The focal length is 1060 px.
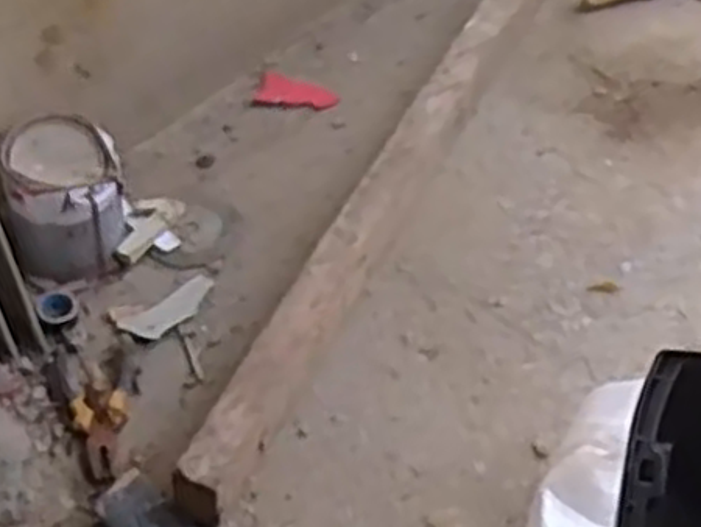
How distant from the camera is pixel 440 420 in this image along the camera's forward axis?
0.942m

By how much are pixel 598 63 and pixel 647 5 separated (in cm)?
13.4

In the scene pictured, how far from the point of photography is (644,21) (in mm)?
1325

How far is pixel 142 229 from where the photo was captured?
42.38 inches

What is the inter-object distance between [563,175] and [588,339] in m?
0.227

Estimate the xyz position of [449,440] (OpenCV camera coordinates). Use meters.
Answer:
(0.085, 0.152, 0.928)

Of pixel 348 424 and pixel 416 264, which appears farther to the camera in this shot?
pixel 416 264

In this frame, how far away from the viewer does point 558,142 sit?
1.184 meters

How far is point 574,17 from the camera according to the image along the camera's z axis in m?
1.323

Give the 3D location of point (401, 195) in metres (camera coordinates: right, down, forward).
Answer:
(0.049, -0.066, 1.035)

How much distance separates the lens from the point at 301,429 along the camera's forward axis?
92.8 cm

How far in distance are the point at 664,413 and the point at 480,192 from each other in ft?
2.189

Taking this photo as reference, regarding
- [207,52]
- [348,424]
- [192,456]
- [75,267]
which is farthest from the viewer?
[207,52]

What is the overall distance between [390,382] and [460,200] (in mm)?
241

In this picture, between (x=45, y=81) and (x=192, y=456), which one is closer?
(x=192, y=456)

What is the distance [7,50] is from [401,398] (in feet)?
1.570

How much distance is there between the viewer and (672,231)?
1088mm

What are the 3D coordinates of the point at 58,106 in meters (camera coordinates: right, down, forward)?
(-0.290, -0.155, 1.039)

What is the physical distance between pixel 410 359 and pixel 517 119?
35.2cm

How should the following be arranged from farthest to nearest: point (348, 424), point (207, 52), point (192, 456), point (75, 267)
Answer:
point (207, 52), point (75, 267), point (348, 424), point (192, 456)

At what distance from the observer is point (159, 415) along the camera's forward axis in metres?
0.941

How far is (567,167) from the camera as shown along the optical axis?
1.159 m

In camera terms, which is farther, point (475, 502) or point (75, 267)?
point (75, 267)
